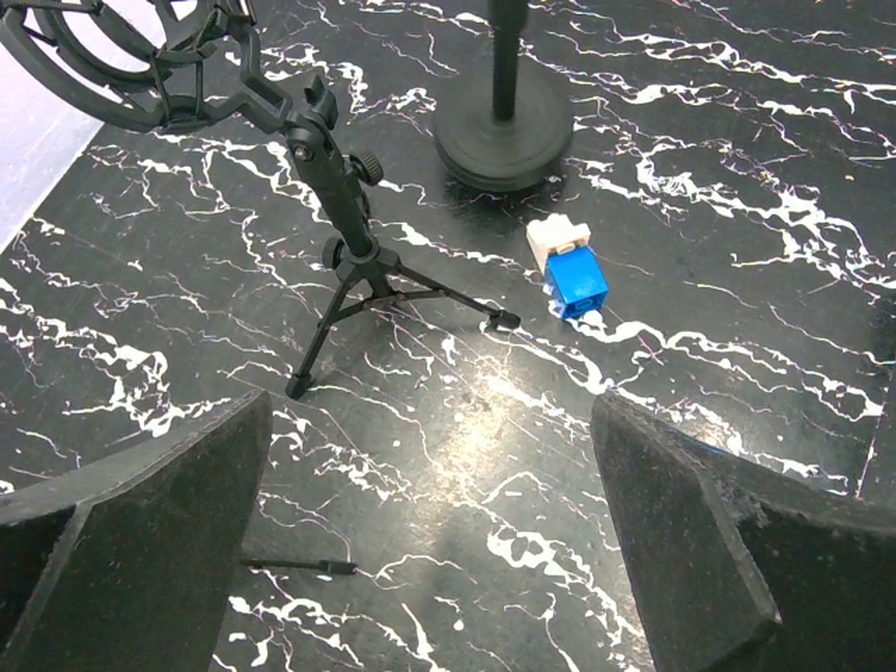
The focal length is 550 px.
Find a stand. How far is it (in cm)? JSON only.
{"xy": [506, 133], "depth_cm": 40.1}
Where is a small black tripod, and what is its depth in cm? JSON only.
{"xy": [356, 255], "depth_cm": 34.9}
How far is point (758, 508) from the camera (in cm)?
7.5
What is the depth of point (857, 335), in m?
0.385
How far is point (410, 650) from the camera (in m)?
0.351
